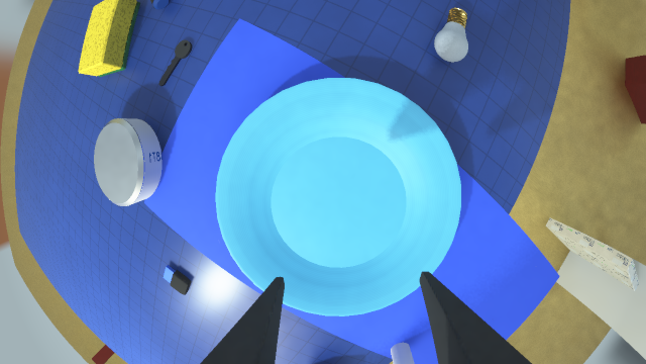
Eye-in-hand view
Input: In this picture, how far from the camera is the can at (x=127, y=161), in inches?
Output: Around 6.5 inches
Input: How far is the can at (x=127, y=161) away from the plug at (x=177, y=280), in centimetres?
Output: Around 13.4 centimetres
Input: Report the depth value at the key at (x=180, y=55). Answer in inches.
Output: Around 7.0 inches
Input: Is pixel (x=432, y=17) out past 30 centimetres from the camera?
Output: No
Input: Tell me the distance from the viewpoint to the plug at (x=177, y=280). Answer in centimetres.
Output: Around 21.2 centimetres
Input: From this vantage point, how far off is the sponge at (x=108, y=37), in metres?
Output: Around 0.144 metres
